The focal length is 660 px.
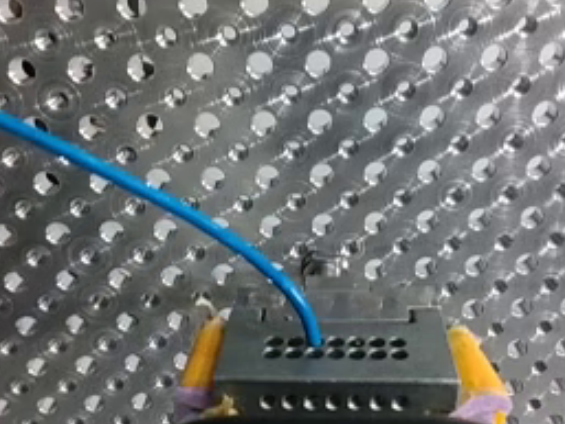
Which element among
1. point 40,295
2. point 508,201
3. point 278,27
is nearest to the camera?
point 278,27

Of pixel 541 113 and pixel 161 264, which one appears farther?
pixel 161 264

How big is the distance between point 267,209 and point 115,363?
0.095 m

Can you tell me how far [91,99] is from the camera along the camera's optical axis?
238 millimetres

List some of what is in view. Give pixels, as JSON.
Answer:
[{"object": "boxy grey connector", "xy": [344, 387]}]

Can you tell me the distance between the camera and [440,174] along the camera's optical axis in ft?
0.799

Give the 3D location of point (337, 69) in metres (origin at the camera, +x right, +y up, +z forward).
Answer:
(0.019, 0.049, 0.230)

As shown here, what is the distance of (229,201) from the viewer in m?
0.251

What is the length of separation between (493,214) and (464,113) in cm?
4.2

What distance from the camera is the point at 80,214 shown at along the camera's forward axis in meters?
0.254

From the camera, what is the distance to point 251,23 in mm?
226

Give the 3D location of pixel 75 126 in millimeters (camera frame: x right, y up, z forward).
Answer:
(-72, 30, 241)

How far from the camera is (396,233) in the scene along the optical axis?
0.832 feet

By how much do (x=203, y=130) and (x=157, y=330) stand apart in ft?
0.287

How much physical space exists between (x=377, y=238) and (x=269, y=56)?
0.079 metres

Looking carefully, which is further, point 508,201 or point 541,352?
point 541,352

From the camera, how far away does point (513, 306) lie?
0.877 feet

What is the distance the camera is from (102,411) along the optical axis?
0.952 ft
